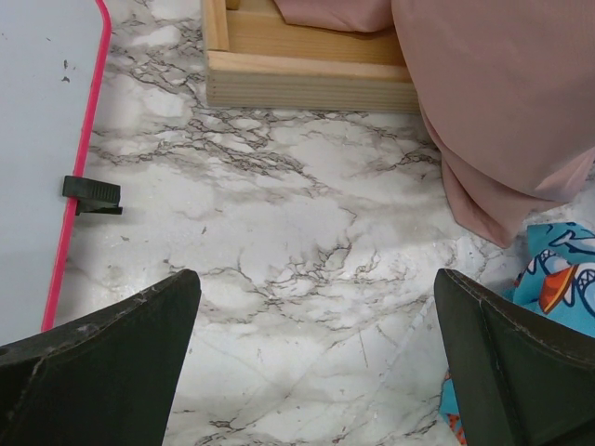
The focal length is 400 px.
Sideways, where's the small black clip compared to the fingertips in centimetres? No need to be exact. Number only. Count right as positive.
-14

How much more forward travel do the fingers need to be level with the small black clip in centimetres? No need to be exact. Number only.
10

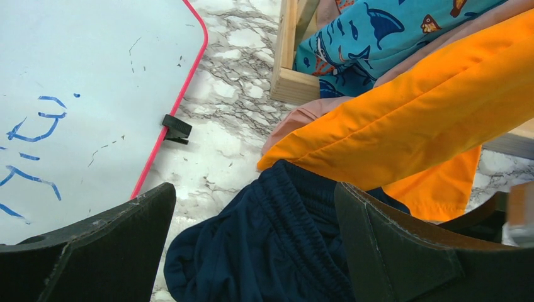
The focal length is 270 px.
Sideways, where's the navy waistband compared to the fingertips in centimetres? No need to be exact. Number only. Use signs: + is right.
3

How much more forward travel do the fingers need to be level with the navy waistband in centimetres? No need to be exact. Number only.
7

